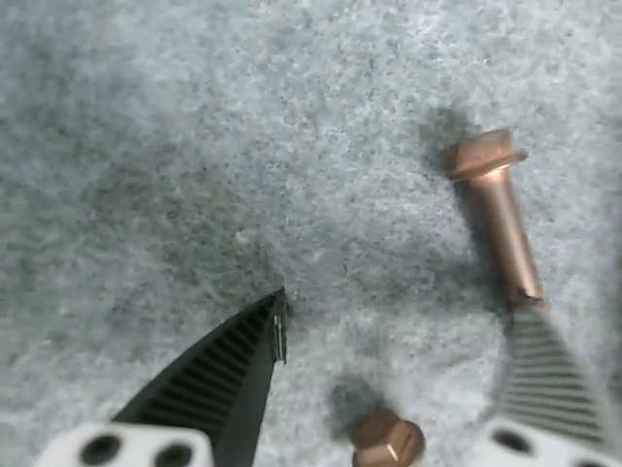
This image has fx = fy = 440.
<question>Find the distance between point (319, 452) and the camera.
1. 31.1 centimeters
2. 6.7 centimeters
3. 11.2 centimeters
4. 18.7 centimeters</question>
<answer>3</answer>
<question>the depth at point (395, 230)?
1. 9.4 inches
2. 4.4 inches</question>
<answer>2</answer>
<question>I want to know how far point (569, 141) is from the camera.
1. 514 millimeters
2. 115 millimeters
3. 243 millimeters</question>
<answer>2</answer>
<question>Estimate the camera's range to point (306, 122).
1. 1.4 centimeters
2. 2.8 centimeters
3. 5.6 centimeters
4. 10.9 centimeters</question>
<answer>4</answer>
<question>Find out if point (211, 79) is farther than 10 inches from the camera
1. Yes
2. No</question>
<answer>2</answer>
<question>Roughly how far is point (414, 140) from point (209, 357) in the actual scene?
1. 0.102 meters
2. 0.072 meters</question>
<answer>2</answer>
